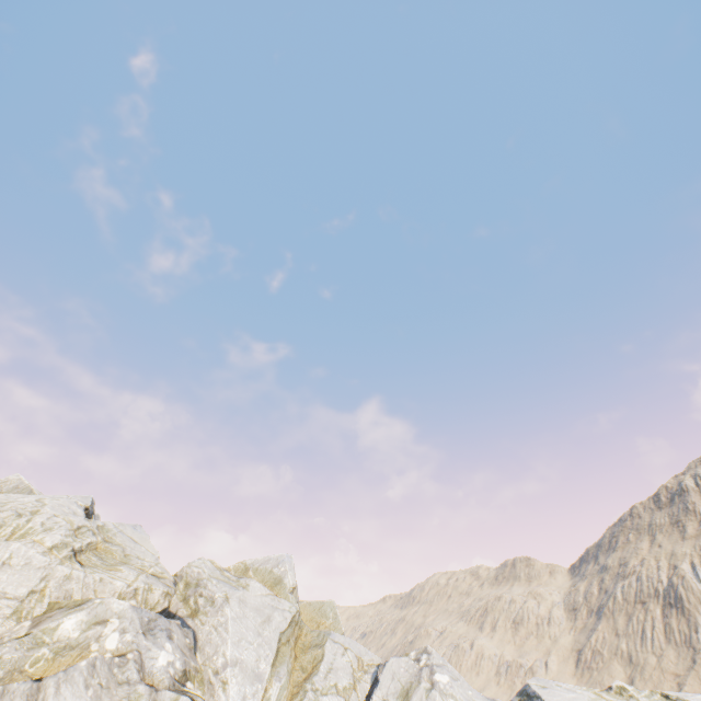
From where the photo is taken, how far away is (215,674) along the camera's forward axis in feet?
50.1

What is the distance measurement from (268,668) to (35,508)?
15.0m

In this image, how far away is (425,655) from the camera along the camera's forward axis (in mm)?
18125

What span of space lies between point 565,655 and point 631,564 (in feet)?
76.6

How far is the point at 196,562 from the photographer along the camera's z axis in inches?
826

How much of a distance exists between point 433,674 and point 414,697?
4.78ft

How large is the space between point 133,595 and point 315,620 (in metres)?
12.9

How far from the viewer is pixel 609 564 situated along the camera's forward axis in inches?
3105

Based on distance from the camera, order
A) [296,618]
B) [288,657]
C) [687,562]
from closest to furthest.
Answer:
[288,657] → [296,618] → [687,562]

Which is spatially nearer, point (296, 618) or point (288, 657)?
point (288, 657)

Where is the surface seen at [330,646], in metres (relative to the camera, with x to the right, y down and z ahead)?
(-1.11, 16.25, 19.22)

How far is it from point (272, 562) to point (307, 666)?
594 cm

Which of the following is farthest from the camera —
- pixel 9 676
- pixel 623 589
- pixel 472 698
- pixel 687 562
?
pixel 623 589

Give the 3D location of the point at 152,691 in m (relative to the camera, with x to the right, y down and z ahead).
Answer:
(-7.71, 13.31, 13.67)

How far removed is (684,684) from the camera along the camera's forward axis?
147 ft

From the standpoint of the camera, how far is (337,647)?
1939 centimetres

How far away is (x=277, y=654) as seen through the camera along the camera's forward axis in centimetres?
1756

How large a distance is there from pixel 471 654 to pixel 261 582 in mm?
75913

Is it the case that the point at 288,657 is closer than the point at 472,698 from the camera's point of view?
No

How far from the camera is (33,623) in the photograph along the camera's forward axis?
48.1ft

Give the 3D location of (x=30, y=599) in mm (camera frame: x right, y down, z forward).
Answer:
(-13968, 10864, 15281)

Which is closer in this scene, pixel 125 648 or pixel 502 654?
pixel 125 648

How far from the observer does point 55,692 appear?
40.6 ft
